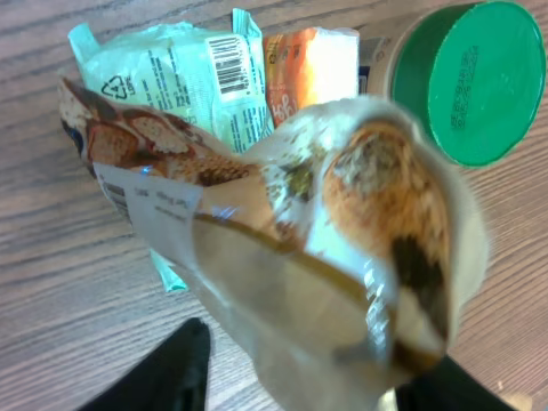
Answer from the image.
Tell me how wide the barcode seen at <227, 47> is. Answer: I'd estimate 0.6 in.
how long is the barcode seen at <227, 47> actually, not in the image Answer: Around 1.0 in long.
